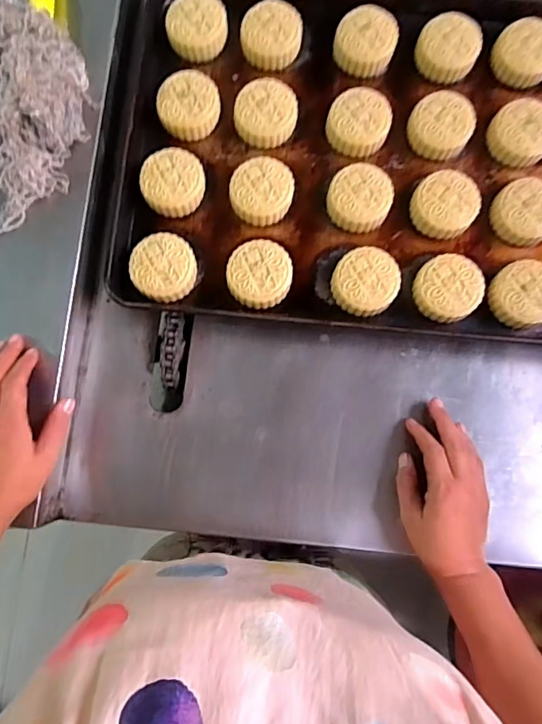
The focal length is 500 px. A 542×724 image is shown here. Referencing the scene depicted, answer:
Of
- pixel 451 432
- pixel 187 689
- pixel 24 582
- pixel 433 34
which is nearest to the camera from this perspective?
pixel 187 689

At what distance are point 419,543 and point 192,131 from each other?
0.490m

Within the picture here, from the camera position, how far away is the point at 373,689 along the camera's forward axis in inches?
10.19

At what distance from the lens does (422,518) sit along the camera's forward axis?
47.4cm

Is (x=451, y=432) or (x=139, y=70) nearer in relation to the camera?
(x=451, y=432)

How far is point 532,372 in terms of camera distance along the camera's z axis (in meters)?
0.539

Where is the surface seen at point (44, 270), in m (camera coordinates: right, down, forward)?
(-0.232, -0.094, 0.508)

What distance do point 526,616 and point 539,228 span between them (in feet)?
2.061

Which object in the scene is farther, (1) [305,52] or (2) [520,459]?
(1) [305,52]

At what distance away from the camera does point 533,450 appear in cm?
52.6

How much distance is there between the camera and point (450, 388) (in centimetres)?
53.8

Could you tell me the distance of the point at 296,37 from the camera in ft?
1.835

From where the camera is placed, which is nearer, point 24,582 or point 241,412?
point 241,412

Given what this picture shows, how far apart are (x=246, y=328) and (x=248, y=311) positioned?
0.069 feet

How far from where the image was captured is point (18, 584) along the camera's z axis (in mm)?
1281

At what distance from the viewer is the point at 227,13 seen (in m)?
0.563

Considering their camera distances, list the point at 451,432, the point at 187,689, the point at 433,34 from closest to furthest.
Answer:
the point at 187,689 < the point at 451,432 < the point at 433,34

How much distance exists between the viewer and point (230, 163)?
1.836 feet

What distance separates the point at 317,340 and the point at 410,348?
102 millimetres

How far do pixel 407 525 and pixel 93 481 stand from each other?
324 millimetres

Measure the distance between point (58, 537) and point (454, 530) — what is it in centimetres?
121.7

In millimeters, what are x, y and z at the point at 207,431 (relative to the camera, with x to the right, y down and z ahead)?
(-68, 74, 533)

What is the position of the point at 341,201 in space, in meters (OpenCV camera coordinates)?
(0.074, -0.168, 0.523)
